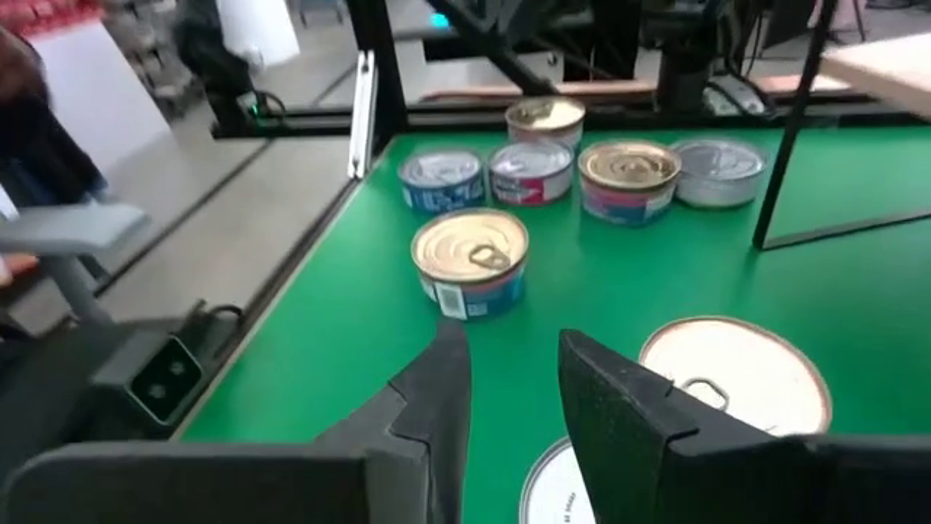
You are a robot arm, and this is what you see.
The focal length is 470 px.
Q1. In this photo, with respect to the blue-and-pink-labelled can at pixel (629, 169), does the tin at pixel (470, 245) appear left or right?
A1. left

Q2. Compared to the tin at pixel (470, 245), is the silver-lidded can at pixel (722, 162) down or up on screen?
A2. up

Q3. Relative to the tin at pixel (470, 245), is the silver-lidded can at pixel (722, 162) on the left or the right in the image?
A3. right

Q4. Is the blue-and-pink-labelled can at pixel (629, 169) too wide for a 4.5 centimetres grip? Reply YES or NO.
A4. YES

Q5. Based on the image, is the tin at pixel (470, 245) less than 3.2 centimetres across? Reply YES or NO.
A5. NO

